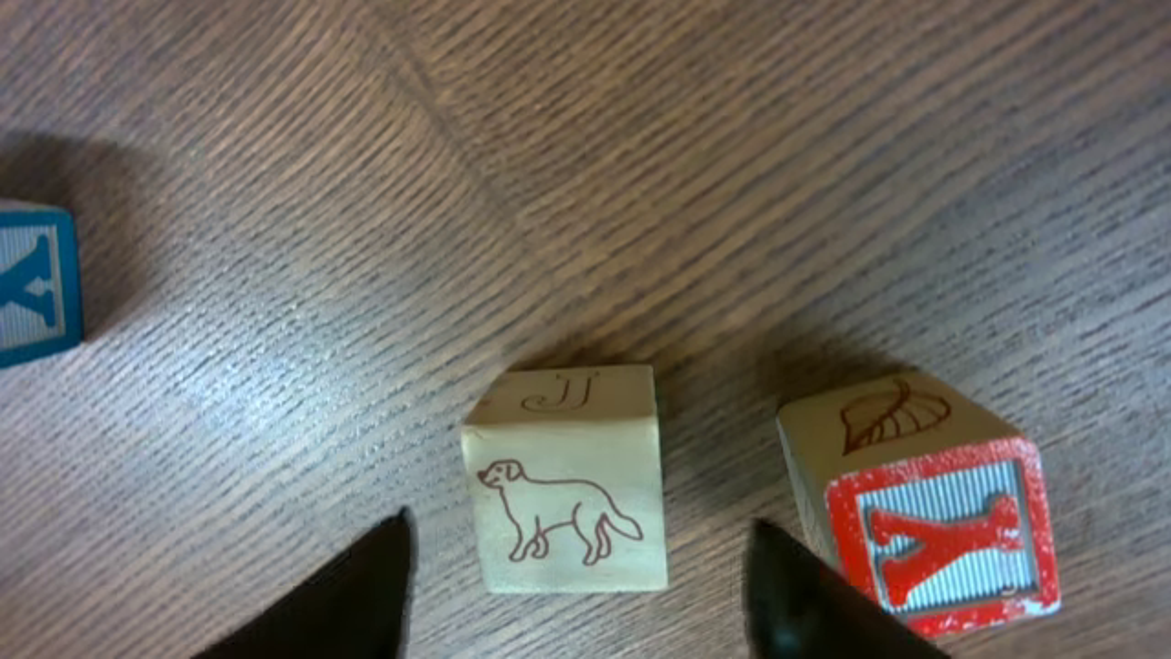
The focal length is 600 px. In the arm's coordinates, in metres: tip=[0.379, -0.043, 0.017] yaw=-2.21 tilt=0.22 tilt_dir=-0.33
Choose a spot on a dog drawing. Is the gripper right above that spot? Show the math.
Dog drawing: pixel (546, 504)
Going straight down, the gripper lands at: (578, 545)
Error right in the image ≈ -0.004 m
Error up in the image ≈ 0.009 m
Image right, in the arm's axes = (cos(yaw), sin(yaw)) = (cos(-2.21), sin(-2.21)) = (-0.597, -0.803)
Image up, in the arm's axes = (-sin(yaw), cos(yaw)) = (0.803, -0.597)
Move = error right · image right + error up · image up = -0.004 · (-0.597, -0.803) + 0.009 · (0.803, -0.597) = (0.010, -0.002) m
New position = tip + move = (0.379, -0.043) + (0.010, -0.002) = (0.389, -0.045) m
Distance to move = √(0.010² + (-0.002)²) = 0.010 m
Lined up (within 0.02 m)? 0.010 < 0.02, so yes
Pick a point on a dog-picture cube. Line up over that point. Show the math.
Dog-picture cube: pixel (558, 432)
Going straight down, the gripper lands at: (578, 545)
Error right in the image ≈ -0.003 m
Error up in the image ≈ 0.020 m
Image right, in the arm's axes = (cos(yaw), sin(yaw)) = (cos(-2.21), sin(-2.21)) = (-0.597, -0.803)
Image up, in the arm's axes = (-sin(yaw), cos(yaw)) = (0.803, -0.597)
Move = error right · image right + error up · image up = -0.003 · (-0.597, -0.803) + 0.020 · (0.803, -0.597) = (0.018, -0.010) m
New position = tip + move = (0.379, -0.043) + (0.018, -0.010) = (0.397, -0.053) m
Distance to move = √(0.018² + (-0.010)²) = 0.021 m
Lined up to begin with (within 0.02 m)? 0.021 ≥ 0.02, so no
